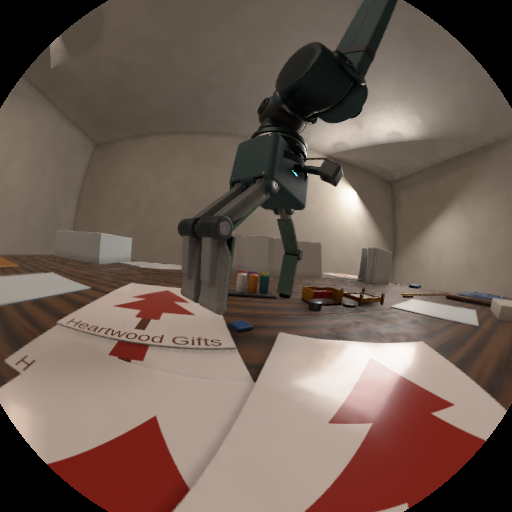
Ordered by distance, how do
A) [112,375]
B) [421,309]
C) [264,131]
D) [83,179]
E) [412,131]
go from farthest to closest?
[83,179] → [412,131] → [421,309] → [264,131] → [112,375]

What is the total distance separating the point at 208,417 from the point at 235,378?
50 mm

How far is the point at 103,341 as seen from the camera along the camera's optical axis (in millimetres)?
116

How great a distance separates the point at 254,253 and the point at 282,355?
2.787 feet

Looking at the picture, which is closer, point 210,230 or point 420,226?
point 210,230

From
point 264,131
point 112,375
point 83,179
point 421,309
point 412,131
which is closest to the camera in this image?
point 112,375

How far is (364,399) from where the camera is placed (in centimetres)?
8.1

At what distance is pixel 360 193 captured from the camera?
2.195m

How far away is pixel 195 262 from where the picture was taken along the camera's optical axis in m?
0.162

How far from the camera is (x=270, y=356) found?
0.147 m

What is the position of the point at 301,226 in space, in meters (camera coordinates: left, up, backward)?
(-0.542, 0.352, -2.056)

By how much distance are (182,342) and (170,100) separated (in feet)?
7.065

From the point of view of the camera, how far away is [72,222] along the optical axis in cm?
156.3

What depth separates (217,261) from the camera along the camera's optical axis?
142 millimetres

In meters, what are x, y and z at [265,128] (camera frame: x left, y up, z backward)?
(-0.013, 0.174, -0.199)

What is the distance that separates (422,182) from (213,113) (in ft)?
9.748

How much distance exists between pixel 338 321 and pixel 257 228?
1.757 metres

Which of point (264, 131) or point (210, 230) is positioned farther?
point (264, 131)

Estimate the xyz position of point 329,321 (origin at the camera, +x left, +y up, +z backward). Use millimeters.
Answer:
(-130, -116, -281)

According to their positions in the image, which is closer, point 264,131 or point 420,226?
point 264,131

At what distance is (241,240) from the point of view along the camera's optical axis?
39.20 inches

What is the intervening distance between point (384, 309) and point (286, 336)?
32.0 centimetres

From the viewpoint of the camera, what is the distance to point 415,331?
19.7 centimetres
